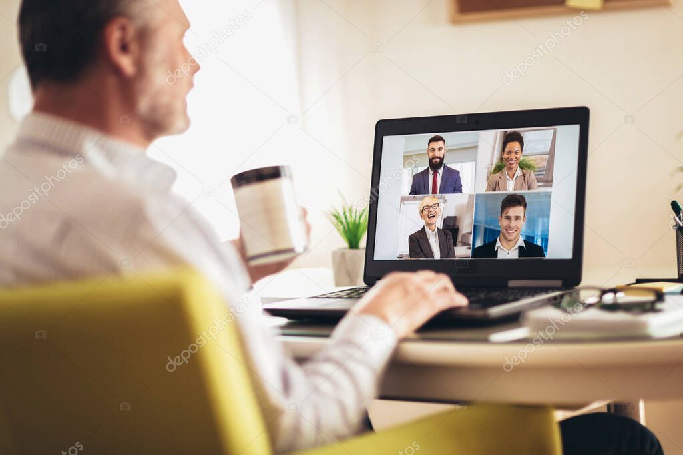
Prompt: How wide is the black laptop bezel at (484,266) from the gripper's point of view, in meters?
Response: 0.373m

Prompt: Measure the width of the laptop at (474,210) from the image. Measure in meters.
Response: 0.353m

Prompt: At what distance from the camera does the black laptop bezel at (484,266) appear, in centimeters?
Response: 155.4cm

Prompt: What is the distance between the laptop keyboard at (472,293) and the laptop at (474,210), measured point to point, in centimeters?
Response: 23.2cm

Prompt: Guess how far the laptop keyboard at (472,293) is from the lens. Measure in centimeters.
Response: 137.1cm

